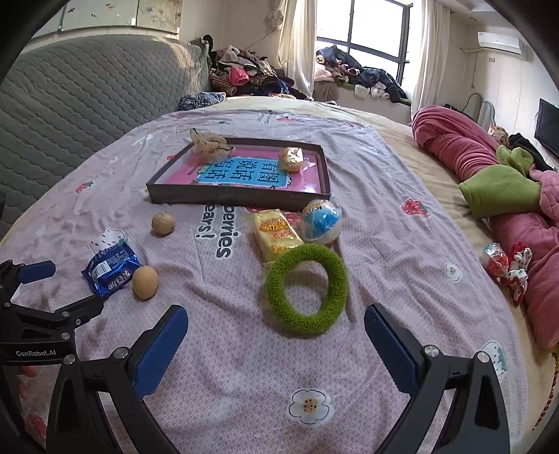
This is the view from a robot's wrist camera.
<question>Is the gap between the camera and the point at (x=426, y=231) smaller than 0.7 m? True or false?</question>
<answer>True.</answer>
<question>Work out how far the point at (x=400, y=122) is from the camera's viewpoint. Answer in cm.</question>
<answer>221.4 cm.</answer>
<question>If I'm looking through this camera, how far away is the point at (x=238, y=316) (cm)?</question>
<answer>17.6 cm.</answer>
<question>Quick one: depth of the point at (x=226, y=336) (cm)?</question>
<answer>16.2 cm.</answer>
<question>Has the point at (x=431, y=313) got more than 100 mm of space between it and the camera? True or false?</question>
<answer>True.</answer>
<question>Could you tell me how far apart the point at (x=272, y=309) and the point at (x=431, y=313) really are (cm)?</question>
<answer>17.8 cm.</answer>
